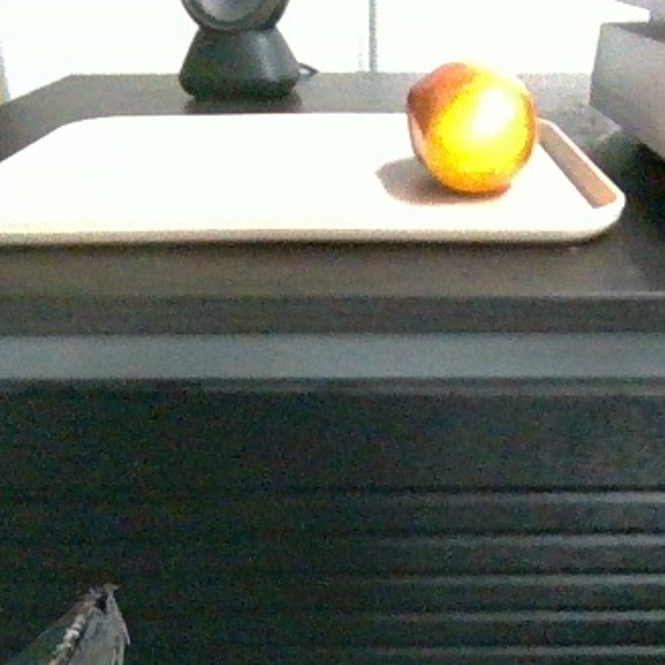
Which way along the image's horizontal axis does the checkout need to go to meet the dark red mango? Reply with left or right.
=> Right.
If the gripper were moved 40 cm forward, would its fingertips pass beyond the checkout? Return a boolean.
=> True
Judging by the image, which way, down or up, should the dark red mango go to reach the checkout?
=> Down.
